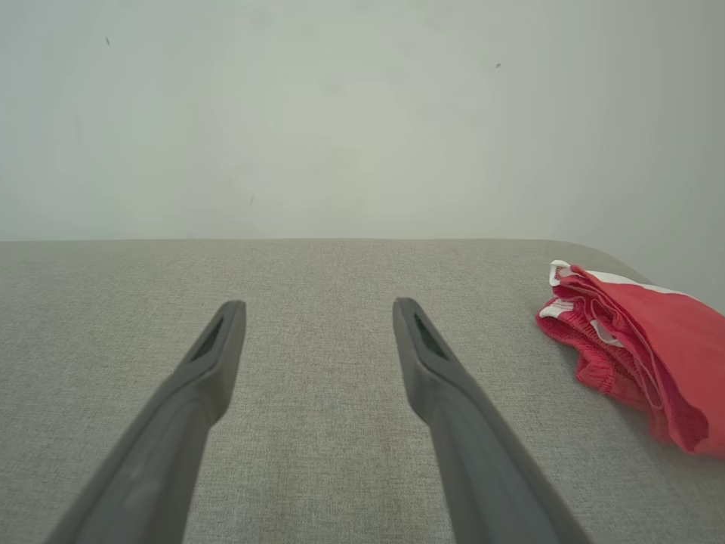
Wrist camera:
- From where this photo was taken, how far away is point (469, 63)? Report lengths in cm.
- 57 cm from the camera.
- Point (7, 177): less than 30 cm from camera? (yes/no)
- no
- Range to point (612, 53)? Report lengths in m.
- Around 0.57 m.
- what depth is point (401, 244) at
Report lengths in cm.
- Somewhere near 46 cm.
